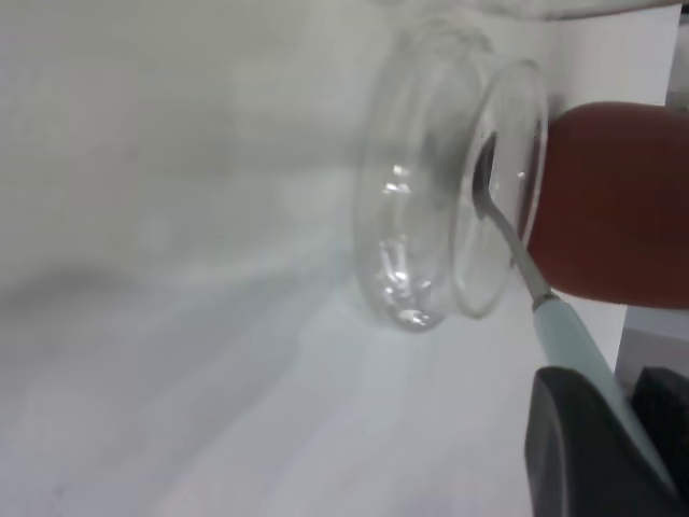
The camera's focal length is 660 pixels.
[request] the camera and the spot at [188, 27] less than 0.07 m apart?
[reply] no
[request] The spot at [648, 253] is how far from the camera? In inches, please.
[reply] 10.8 in
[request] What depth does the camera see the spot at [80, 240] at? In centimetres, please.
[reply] 9.7 cm
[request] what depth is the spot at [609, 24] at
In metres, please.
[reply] 0.393 m
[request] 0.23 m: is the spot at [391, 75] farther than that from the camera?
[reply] no
